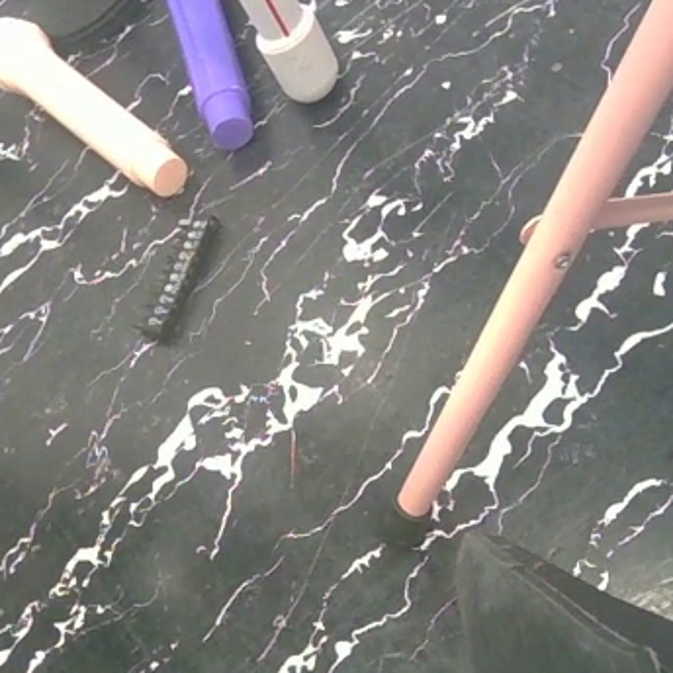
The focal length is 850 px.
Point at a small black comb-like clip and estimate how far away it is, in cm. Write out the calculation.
Pixel: (177, 274)
Endpoints: (147, 335), (202, 218)
Apparent size = √((202 - 147)² + (335 - 218)²) = 129 px
Real size ≈ 7.5 cm
Depth = focal length · real size / apparent size = 850 · 7.5 / 129 = 49.4 cm
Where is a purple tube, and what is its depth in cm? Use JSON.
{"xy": [206, 22], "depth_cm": 51.0}
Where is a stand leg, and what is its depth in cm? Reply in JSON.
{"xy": [540, 255], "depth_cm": 23.5}
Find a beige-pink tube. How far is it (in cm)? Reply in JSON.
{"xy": [28, 69], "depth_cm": 56.9}
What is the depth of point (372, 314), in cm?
41.2
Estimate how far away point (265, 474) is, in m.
0.407
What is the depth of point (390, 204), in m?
0.432
